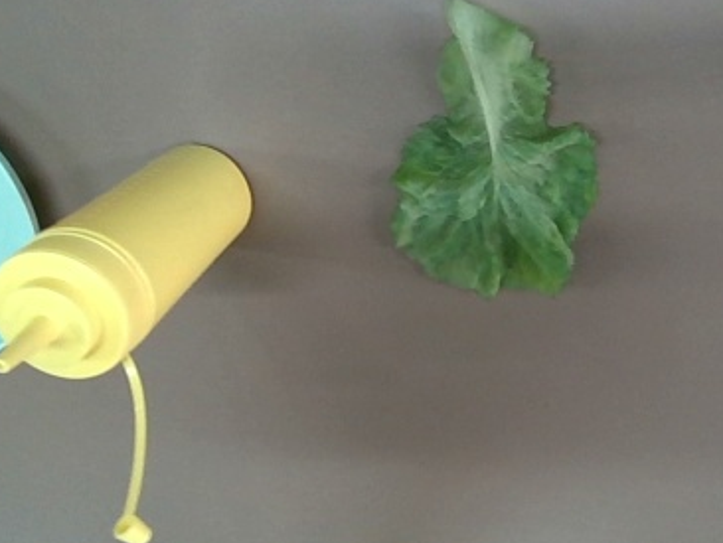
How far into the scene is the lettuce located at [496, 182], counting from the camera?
Approximately 42.4 centimeters.
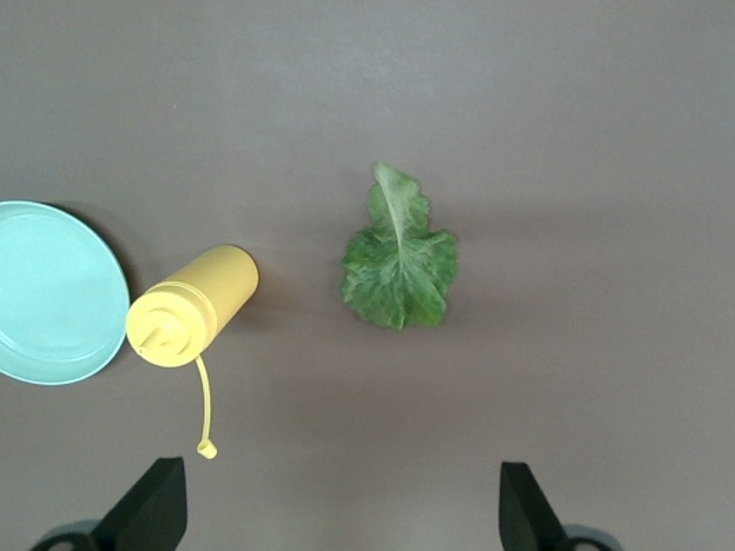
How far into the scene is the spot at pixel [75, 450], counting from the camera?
Approximately 63.4 centimeters.
